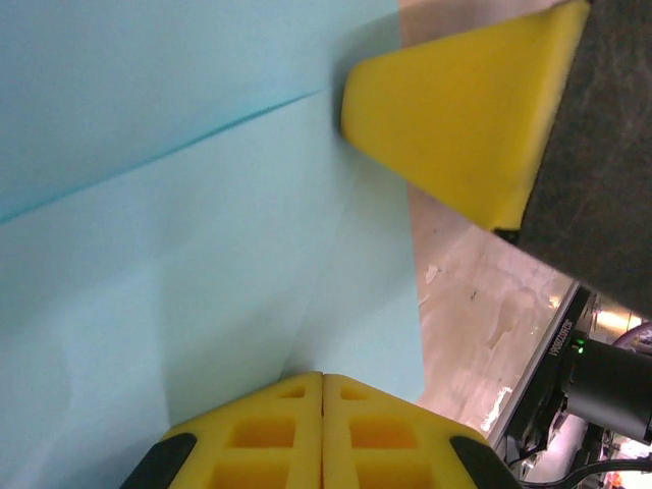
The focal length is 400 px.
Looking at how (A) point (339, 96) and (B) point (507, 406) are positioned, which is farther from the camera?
(B) point (507, 406)

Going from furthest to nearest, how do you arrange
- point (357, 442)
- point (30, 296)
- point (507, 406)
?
1. point (507, 406)
2. point (357, 442)
3. point (30, 296)

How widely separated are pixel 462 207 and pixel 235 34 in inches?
1.80

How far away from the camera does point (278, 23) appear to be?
2.67 inches

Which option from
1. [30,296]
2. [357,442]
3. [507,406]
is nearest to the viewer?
[30,296]

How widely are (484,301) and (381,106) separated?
12.8 centimetres

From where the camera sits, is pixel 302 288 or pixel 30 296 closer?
pixel 30 296

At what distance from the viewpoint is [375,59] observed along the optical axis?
0.07 metres

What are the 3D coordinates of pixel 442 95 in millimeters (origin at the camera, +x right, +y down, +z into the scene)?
(20, -25, 65)

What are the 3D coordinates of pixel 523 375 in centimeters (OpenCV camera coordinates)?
(13.8, 8.6, 26.9)

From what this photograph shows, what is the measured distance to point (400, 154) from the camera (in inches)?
2.83

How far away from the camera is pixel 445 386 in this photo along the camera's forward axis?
0.530 ft

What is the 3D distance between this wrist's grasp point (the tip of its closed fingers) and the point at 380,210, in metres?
0.05

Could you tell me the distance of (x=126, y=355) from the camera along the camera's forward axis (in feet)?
0.20

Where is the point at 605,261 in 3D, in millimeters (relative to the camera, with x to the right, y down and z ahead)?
(46, 2, 64)

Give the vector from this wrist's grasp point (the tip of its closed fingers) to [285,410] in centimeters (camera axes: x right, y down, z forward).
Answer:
(-0.7, -0.5, -2.1)

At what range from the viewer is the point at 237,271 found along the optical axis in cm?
7.3

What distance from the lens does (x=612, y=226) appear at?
6.2 centimetres

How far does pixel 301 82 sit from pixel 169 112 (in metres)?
0.03

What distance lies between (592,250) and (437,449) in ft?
0.13

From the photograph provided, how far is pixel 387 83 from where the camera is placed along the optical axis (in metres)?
0.07

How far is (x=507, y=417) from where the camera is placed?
0.26 metres

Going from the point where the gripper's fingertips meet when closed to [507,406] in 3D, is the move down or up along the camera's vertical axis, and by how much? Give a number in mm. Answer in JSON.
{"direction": "down", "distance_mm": 66}

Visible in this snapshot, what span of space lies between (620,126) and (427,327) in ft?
0.30

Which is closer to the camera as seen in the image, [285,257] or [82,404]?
[82,404]

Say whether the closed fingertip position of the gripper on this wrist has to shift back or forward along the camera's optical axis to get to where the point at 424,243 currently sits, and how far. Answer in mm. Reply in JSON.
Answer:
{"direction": "forward", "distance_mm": 29}

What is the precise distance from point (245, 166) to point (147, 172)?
0.68 inches
